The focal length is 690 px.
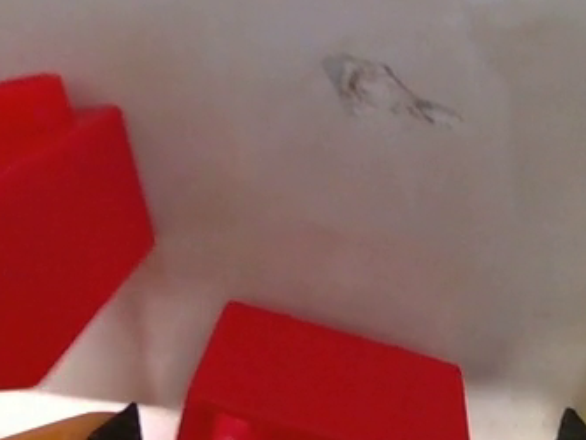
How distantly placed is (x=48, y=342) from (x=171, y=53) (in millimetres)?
35

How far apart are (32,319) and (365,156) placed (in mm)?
41

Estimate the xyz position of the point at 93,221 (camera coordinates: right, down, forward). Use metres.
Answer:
(-0.022, 0.000, 0.079)

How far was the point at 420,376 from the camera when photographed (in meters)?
0.090

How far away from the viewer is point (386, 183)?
0.085 metres

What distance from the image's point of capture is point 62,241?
2.91 inches

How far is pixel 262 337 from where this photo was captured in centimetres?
8.9

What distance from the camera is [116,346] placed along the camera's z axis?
0.101 meters

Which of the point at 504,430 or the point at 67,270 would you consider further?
the point at 504,430

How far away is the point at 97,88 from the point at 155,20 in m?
0.012

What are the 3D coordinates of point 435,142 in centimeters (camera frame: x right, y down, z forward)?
(1.7, -0.9, 8.1)

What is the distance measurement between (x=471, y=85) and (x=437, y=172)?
11 mm

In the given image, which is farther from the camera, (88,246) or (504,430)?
(504,430)

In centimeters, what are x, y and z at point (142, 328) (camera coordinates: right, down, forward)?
(-2.1, 1.5, 9.9)

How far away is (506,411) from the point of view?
0.097 metres

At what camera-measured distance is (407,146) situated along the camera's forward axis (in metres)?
0.082

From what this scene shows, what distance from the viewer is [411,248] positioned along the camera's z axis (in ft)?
0.289

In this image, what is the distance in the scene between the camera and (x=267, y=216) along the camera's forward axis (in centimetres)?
8.9

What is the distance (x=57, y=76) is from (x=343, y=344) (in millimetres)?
49

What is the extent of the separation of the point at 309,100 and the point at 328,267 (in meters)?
0.023
